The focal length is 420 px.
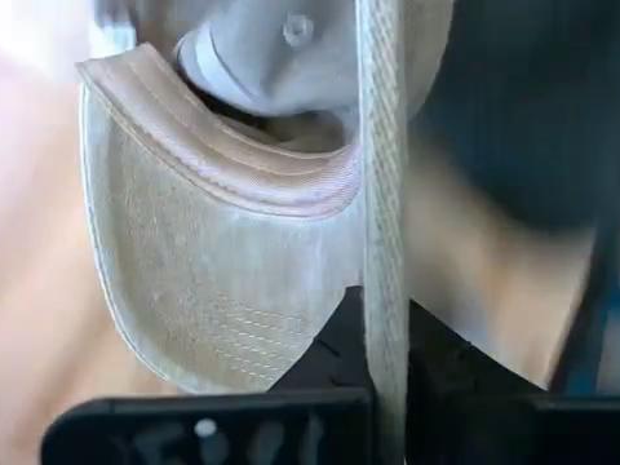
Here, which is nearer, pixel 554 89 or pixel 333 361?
pixel 333 361

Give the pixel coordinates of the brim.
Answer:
[187,270]

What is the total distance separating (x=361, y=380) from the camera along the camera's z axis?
6.3 centimetres

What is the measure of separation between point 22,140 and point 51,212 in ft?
0.171

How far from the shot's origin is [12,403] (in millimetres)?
273

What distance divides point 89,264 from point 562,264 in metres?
0.369

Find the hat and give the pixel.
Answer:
(304,258)

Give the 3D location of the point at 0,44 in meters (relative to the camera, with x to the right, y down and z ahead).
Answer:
(-0.208, -0.127, 0.300)

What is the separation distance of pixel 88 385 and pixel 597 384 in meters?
0.397

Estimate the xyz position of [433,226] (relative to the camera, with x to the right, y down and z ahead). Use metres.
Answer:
(0.101, -0.005, 0.334)

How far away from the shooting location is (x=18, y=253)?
28.5 centimetres

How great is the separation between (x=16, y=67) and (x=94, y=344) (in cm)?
19.4

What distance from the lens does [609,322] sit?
0.344 metres

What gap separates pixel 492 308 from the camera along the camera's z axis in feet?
1.094

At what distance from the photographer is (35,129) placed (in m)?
0.296

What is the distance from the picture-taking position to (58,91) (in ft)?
0.991

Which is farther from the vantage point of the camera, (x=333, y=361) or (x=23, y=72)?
(x=23, y=72)

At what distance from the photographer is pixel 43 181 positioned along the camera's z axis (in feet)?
0.962

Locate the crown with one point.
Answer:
[278,65]
